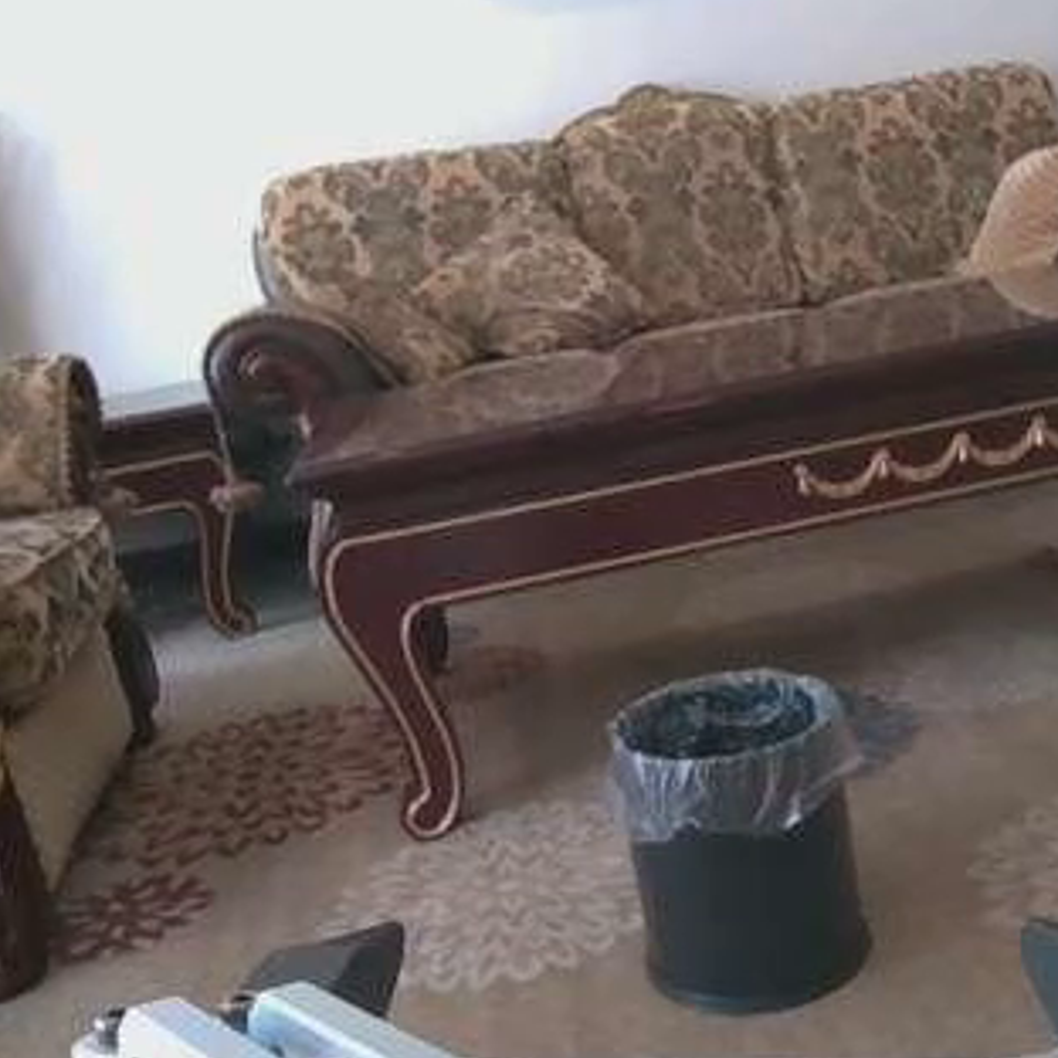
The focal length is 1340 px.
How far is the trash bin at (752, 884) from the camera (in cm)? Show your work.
Physical size ~ 33.0 cm
Edge pixels: (723, 678), (770, 1010)
Apparent size = sqrt((770 - 723)**2 + (1010 - 678)**2) = 335 px
Distance = focal length * physical size / apparent size = 1340 * 33.0 / 335 = 132.0 cm
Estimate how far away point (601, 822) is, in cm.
169.6
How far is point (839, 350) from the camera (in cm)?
172.1
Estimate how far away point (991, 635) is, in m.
2.123
